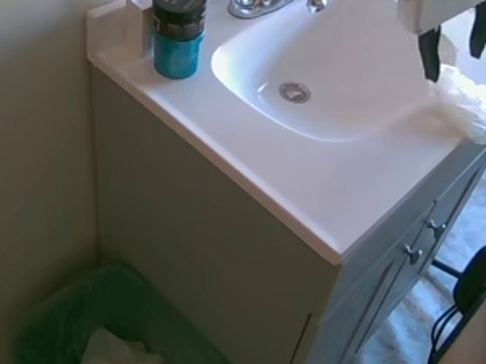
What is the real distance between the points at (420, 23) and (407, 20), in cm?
1.7
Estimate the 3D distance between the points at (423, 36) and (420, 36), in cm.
0.7
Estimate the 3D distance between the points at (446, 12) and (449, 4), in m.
0.01
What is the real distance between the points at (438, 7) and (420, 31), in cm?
3.7
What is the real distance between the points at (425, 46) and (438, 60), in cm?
2.9
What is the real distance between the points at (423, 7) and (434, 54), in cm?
8.9
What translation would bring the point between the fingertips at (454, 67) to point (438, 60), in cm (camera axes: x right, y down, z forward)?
-3.6, -0.6, -4.6
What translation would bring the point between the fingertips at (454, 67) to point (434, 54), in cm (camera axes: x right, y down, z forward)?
-4.3, -1.4, -5.6
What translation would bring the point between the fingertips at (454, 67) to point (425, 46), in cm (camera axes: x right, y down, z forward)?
-5.6, -2.4, -5.6
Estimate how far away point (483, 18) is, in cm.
86.6
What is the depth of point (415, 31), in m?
0.79
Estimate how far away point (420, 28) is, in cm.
78.7
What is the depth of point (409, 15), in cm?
77.6
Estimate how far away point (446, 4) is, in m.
0.79
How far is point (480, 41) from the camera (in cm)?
88.9
